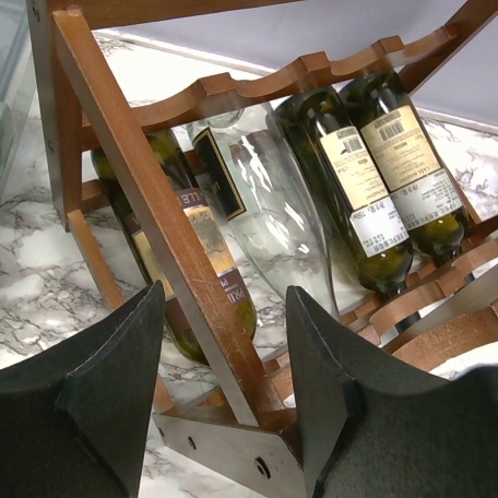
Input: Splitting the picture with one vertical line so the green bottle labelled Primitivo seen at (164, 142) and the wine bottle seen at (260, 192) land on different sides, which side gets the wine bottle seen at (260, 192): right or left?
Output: right
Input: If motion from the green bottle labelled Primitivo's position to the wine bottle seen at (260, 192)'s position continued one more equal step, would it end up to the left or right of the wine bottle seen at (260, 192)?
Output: right
